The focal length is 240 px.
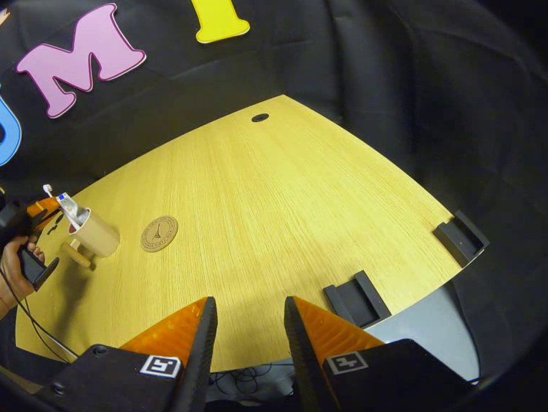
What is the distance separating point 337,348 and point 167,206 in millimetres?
473

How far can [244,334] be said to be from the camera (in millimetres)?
229

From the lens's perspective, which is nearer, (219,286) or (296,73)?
(219,286)

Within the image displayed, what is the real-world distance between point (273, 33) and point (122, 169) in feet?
2.531

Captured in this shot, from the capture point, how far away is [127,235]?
428mm

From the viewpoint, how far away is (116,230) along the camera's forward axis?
45.5cm

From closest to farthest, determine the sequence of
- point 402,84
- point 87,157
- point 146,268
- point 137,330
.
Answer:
point 137,330 < point 146,268 < point 402,84 < point 87,157

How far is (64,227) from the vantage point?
531 mm

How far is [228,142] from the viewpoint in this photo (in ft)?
1.974

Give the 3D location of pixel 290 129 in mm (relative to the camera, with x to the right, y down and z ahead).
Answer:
(47, -222, 560)

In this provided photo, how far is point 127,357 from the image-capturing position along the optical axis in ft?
0.182

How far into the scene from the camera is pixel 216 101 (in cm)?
69.1

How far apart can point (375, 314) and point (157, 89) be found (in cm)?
80.3

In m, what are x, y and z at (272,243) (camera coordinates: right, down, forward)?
(-0.001, 0.061, 0.323)

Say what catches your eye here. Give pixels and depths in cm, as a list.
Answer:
- cup (94, 234): 35.9 cm
- coaster (159, 233): 40.5 cm
- toothpaste (69, 207): 31.8 cm

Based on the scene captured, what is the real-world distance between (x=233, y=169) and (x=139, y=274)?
1.037 feet

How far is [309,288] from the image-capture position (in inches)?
10.07

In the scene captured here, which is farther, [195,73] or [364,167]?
[195,73]
